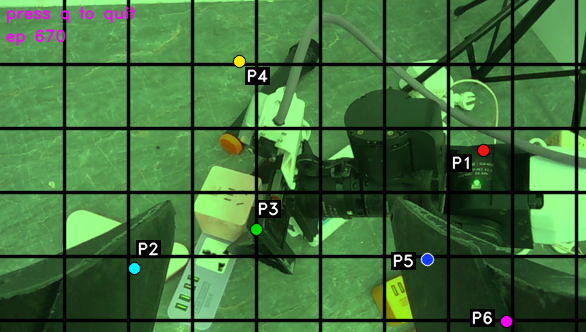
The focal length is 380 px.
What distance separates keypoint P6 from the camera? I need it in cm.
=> 7.3 cm.
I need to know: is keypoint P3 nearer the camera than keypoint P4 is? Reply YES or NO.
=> YES.
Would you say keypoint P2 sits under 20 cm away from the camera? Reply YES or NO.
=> YES.
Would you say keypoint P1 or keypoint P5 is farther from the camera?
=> Keypoint P1.
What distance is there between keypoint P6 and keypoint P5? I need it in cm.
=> 4.1 cm.
